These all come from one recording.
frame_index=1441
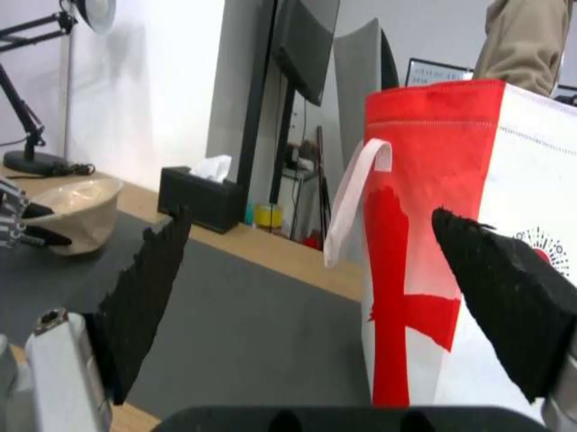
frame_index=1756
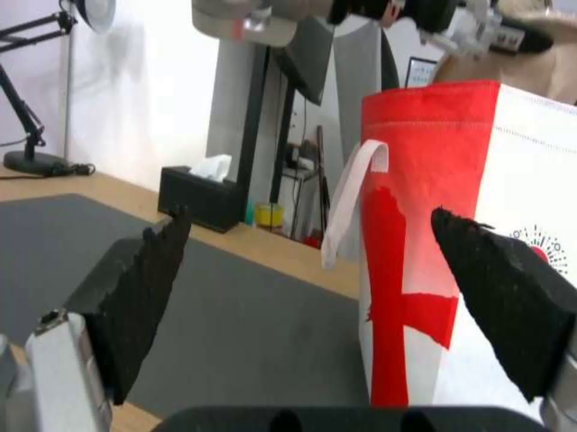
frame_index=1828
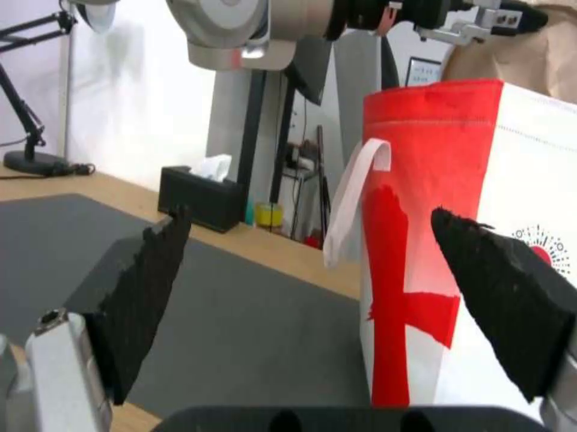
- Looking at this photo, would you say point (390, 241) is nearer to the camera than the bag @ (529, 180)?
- No
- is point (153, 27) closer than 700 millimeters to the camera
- No
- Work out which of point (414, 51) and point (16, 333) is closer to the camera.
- Point (16, 333)
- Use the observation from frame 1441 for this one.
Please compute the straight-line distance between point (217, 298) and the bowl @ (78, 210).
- 251 millimeters
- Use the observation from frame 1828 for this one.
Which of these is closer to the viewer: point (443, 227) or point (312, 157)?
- Point (443, 227)
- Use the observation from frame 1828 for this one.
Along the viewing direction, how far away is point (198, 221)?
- 820 millimeters
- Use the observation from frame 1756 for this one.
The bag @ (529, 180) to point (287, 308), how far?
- 414 millimeters
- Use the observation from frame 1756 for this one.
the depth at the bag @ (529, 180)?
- 228 millimeters
